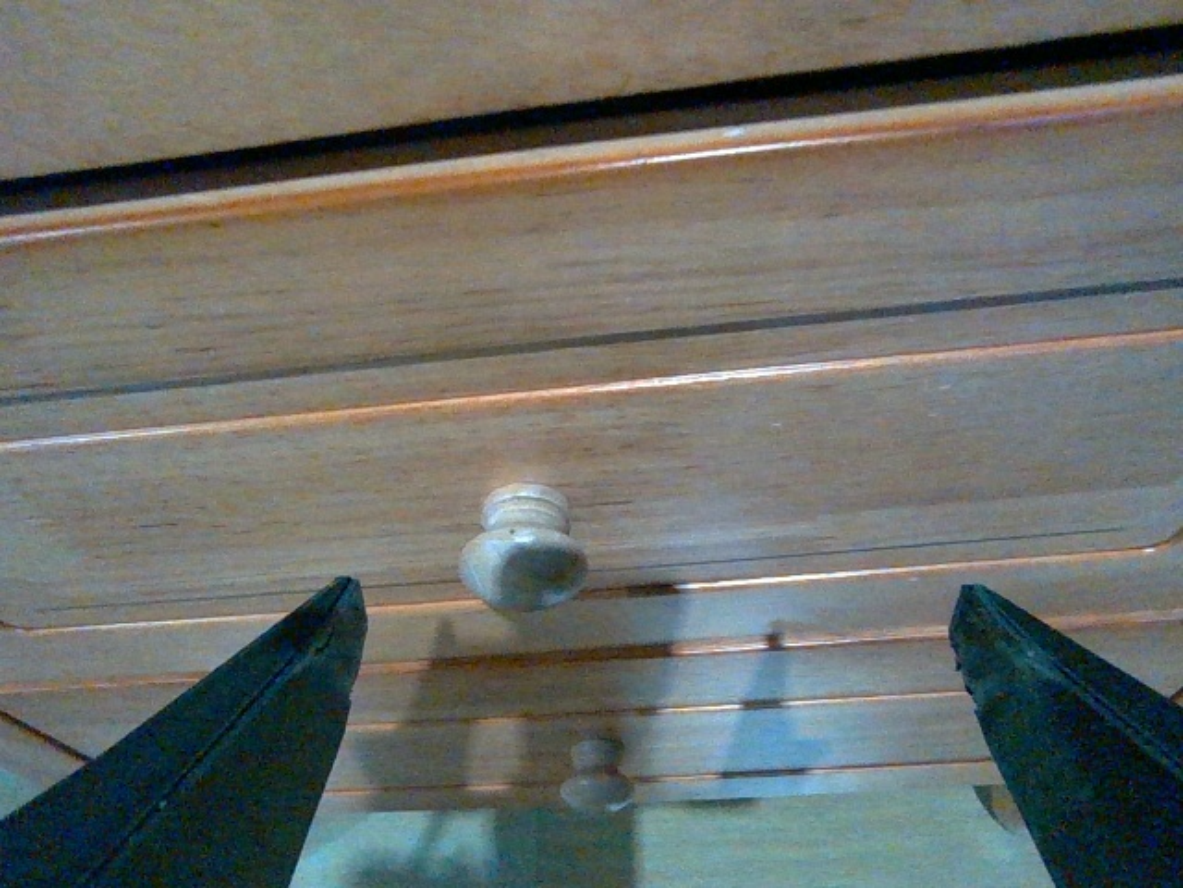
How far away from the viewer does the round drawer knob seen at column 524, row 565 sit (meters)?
Approx. 0.129 m

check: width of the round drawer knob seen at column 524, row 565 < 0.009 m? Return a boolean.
False

